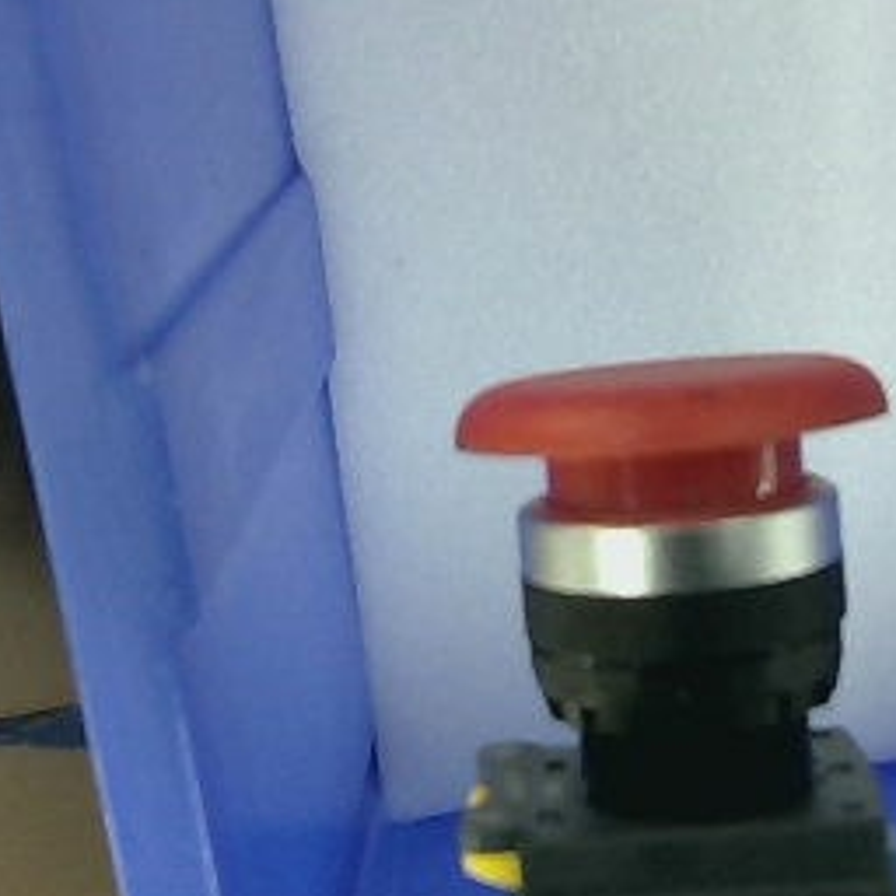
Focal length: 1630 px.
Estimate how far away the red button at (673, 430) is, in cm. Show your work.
Actual span ≈ 1.4 cm
Opposite edges: (669, 363), (680, 517)
Apparent span = √((680 - 669)² + (517 - 363)²) = 154 px
Depth = focal length · actual span / apparent span = 1630 · 1.4 / 154 = 14.8 cm
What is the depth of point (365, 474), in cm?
28.8
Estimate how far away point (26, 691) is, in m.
0.34
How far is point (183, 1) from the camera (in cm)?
21.0
